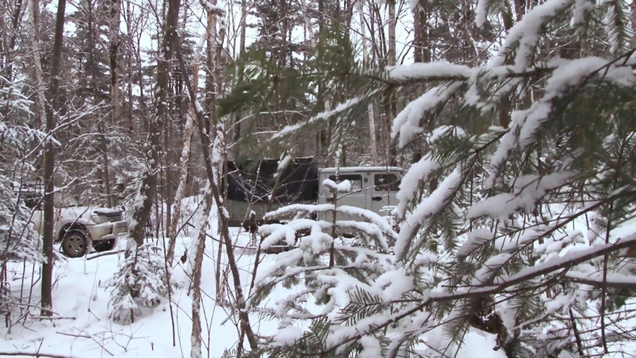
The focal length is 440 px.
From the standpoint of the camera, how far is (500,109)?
41.3 inches

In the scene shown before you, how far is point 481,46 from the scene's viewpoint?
12.8 feet

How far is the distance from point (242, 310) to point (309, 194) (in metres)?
8.83

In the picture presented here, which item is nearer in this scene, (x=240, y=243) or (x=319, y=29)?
(x=319, y=29)

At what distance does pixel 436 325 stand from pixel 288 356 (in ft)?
1.47

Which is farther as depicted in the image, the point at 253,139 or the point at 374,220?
the point at 374,220

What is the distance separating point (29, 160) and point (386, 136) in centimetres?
472

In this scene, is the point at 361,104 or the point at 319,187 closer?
the point at 361,104

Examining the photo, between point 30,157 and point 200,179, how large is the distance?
397 centimetres

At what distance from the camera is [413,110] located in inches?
42.9

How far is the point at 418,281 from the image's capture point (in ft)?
5.80

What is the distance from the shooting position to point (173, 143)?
10.8m

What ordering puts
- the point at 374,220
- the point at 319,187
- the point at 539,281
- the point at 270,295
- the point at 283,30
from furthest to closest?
the point at 319,187 > the point at 283,30 > the point at 270,295 > the point at 374,220 > the point at 539,281

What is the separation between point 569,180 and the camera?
1.07 meters

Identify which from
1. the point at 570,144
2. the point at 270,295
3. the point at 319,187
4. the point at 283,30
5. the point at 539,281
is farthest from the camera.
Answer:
the point at 319,187

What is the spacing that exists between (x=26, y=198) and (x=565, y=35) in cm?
628

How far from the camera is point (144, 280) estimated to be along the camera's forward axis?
5.96 meters

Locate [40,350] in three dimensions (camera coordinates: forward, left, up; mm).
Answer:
(4797, 3055, -1885)

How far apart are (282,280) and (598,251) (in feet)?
5.74

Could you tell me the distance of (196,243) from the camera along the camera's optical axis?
4555 millimetres

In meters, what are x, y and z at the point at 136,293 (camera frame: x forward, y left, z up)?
(5.93, 2.46, -1.56)

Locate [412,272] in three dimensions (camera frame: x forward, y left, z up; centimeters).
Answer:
(160, -35, -34)

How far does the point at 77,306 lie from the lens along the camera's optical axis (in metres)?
6.09
